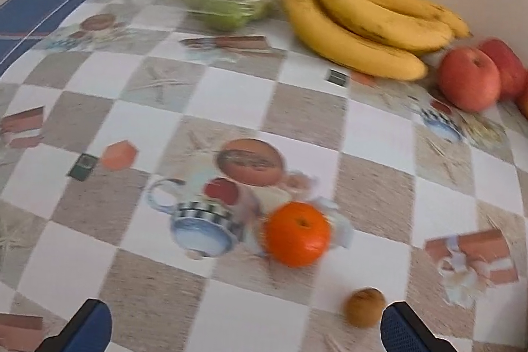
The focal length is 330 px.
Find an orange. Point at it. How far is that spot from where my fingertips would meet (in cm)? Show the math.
Where the fingertips would meet: at (242, 291), depth ≈ 13.1 cm
Orange: at (297, 234), depth ≈ 18.5 cm
Ahead = object depth - fingertip depth = 18.5 - 13.1 = 5.4 cm
Right of the fingertips ≈ 3.2 cm
Down from the fingertips ≈ -1.9 cm
Distance = sqrt(ahead^2 + right^2 + down^2) = sqrt(5.4^2 + 3.2^2 + (-1.9)^2) = 6.6 cm
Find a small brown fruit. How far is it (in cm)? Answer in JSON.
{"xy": [365, 305], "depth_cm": 17.5}
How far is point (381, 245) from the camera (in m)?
0.21
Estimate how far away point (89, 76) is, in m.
0.28
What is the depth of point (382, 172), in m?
0.24
